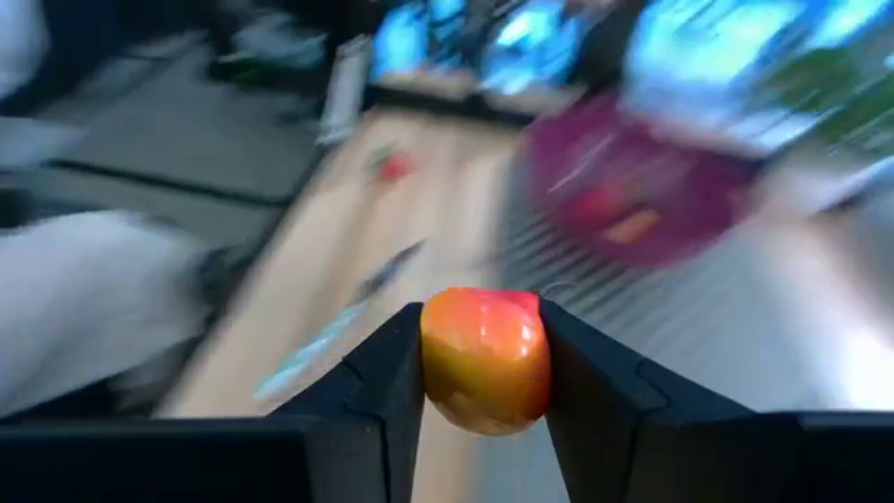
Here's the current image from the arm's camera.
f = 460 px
> Test: the small red-orange toy fruit at [485, 348] width greater than 4.8 cm?
Options: Yes | No
No
> From where this photo was taken, how far away is the small red-orange toy fruit at [485, 348]?
Options: 1.7 cm | 8.5 cm | 5.0 cm | 3.0 cm
8.5 cm
